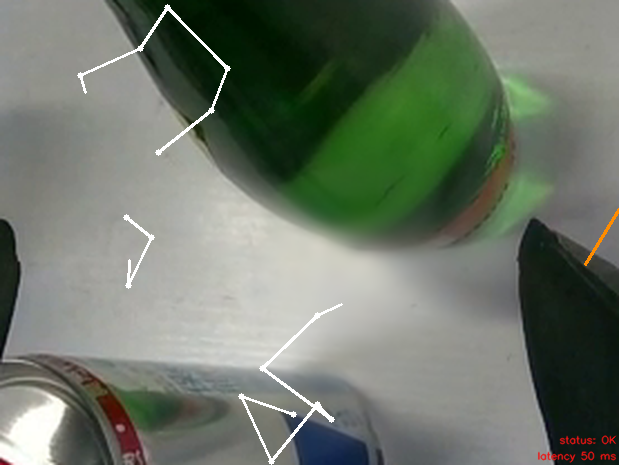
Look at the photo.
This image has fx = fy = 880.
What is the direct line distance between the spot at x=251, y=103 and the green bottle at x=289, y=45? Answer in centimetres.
1.4 centimeters
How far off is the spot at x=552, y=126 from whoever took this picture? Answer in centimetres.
26.1 centimeters
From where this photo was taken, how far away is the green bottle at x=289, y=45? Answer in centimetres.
14.8 centimeters
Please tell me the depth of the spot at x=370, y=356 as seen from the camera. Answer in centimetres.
27.2 centimeters
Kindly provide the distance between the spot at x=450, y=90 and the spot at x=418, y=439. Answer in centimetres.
11.7 centimeters
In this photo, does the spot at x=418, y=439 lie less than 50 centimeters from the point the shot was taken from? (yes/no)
yes
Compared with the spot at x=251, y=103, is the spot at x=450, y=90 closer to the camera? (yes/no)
no
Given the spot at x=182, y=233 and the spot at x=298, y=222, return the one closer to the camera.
the spot at x=298, y=222
